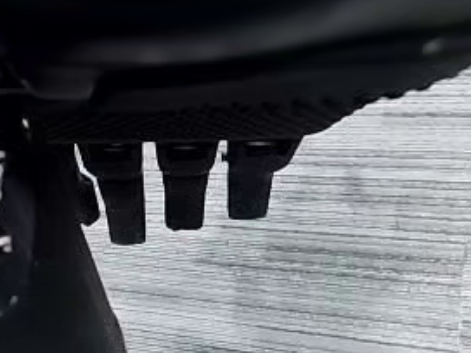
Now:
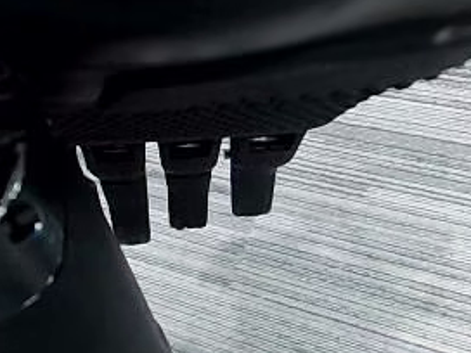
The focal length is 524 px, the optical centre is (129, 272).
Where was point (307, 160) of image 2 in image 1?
hidden
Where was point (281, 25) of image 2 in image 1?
on the gripper
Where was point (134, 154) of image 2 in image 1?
on the gripper
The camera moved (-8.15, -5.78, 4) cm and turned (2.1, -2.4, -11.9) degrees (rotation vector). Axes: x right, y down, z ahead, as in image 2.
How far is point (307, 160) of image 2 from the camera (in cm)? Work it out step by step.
Match in image 1: hidden, so can't triangulate
Depth by eye ≈ 62.5 cm
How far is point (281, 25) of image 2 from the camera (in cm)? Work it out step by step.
Match in image 1: it moves with the camera, so can't triangulate
Depth by eye ≈ 4.7 cm
